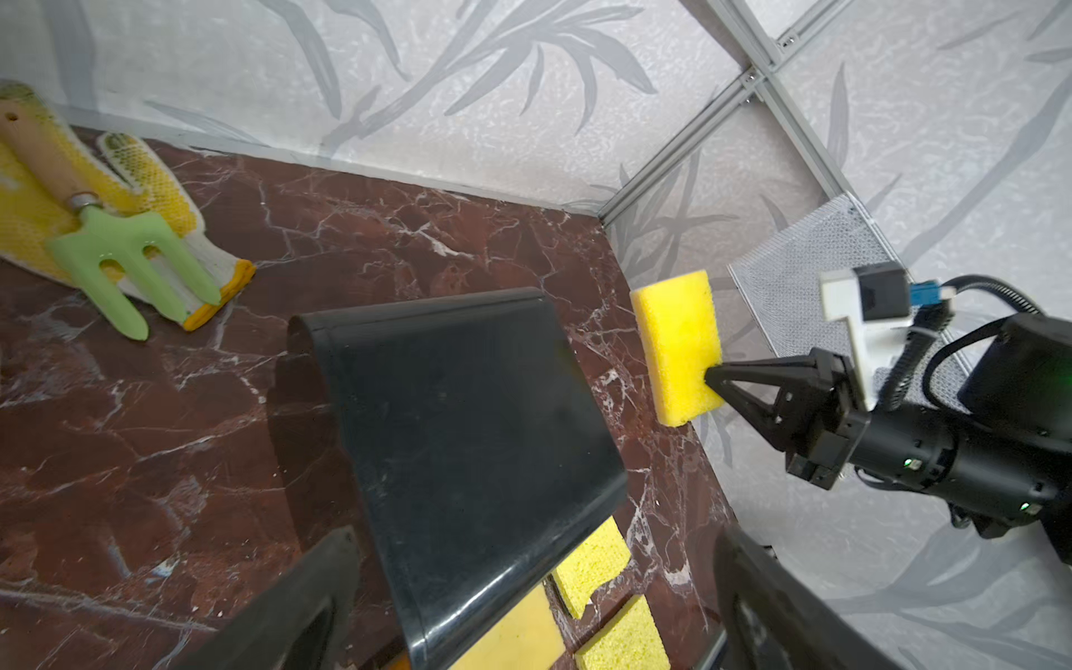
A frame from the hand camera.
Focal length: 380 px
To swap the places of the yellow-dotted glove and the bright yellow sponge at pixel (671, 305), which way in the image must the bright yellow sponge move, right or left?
left
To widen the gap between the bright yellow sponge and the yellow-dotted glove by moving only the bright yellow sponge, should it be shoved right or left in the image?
right
